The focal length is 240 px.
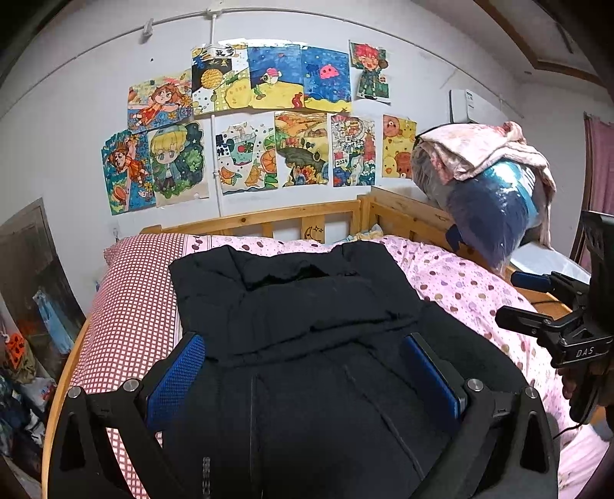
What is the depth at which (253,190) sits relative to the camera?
102.0cm

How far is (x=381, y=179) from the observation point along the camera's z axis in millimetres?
1200

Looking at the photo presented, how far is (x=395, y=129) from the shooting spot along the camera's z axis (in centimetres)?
108.4

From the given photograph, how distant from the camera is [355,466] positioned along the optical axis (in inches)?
5.39

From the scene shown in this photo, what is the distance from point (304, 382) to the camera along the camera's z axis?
9.82 inches

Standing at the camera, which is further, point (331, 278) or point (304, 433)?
point (331, 278)

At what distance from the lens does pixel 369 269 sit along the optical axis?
0.534m

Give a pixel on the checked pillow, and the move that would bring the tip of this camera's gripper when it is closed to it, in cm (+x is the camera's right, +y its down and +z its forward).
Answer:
(134,291), offset (-31.6, 1.2, 23.1)

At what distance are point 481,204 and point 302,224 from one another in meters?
0.787

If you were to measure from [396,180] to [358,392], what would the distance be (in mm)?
1280

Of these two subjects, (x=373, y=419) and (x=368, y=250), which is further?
(x=368, y=250)

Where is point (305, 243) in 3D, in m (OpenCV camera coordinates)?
(0.006, -0.066, 0.677)

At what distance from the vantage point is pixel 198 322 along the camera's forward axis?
1.084 ft

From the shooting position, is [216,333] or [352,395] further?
[216,333]

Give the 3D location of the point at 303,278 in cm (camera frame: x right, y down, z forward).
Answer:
(0.1, 2.3, 45.8)

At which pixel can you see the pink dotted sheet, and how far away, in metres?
[461,284], 0.474 metres

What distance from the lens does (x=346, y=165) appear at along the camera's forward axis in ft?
3.620

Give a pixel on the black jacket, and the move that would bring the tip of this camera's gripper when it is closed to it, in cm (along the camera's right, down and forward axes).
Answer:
(307,314), offset (0.7, 3.7, 21.4)

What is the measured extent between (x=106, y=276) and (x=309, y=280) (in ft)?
1.500

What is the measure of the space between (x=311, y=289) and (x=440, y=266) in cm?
39.4
